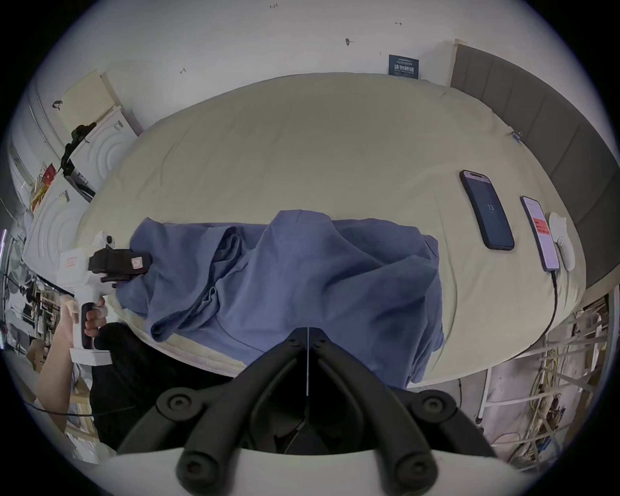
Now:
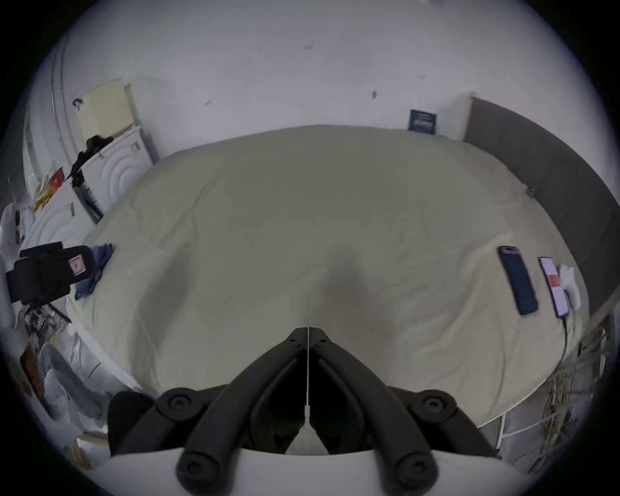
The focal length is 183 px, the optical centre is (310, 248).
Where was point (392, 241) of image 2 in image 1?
[319, 160]
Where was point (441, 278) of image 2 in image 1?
[368, 191]
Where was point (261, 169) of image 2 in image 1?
[222, 120]
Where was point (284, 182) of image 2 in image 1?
[236, 127]
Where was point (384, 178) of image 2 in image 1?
[333, 110]
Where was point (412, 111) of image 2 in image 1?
[391, 57]
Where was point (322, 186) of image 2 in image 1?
[268, 124]
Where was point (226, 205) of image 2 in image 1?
[187, 154]
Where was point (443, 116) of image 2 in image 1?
[426, 62]
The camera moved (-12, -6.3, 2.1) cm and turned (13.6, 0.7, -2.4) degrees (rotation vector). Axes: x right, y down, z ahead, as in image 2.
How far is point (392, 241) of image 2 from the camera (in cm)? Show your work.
Same point in image 1: (319, 160)
Lens distortion: too large to triangulate
Estimated depth ≈ 28.4 cm
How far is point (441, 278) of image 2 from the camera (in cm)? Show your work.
Same point in image 1: (368, 191)
Lens distortion: too large to triangulate
Estimated depth ≈ 23.1 cm
